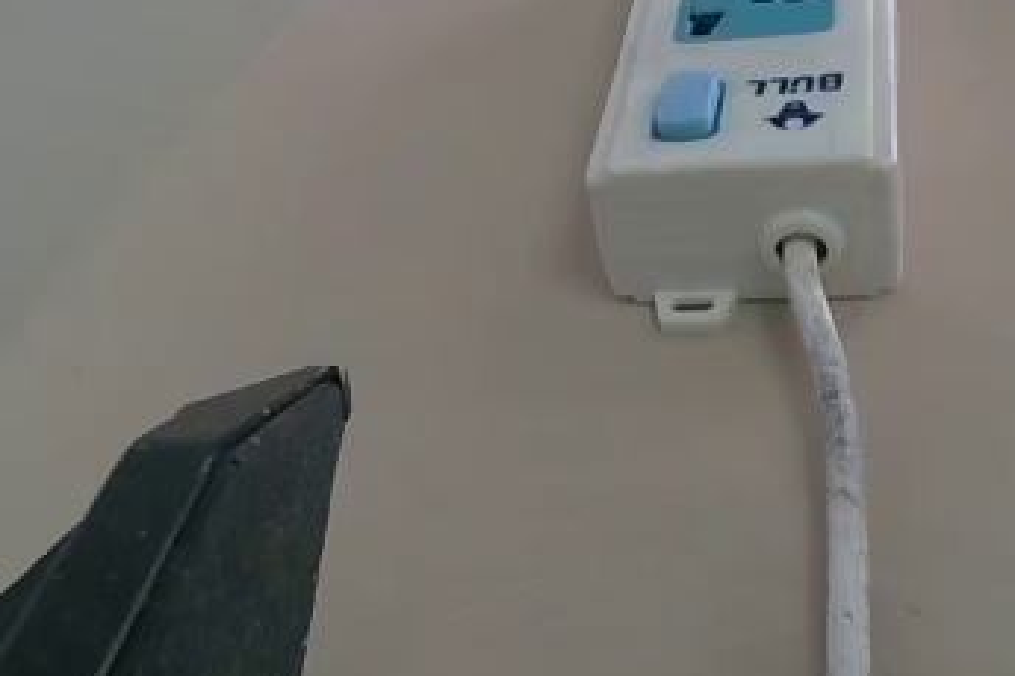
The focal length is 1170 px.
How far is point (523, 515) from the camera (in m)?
0.20
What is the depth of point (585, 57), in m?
0.30
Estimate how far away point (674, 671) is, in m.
0.17
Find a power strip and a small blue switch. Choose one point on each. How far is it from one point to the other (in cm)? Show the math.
Power strip: pixel (747, 125), depth ≈ 20.9 cm
Small blue switch: pixel (688, 104), depth ≈ 21.2 cm
Offset in the image plane ≈ 1.1 cm
Depth offset = 21.2 − 20.9 = 0.3 cm
Total distance = √(offset in the image plane² + depth offset²) = √(1.1² + 0.3²) = 1.1 cm
